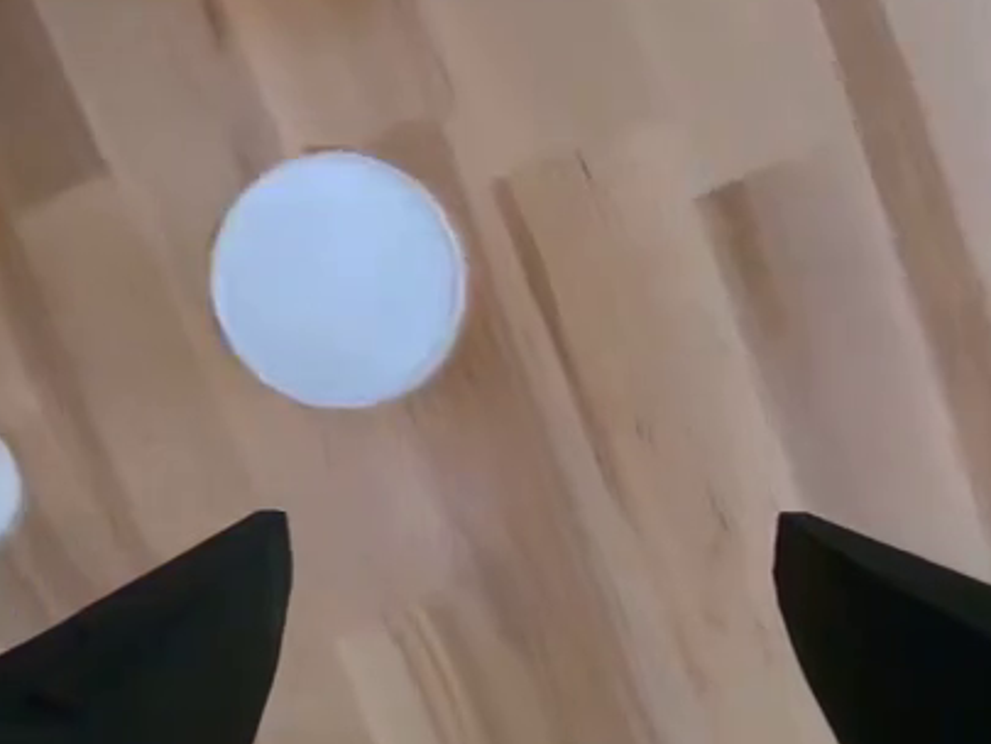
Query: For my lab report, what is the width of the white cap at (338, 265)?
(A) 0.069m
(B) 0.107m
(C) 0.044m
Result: C
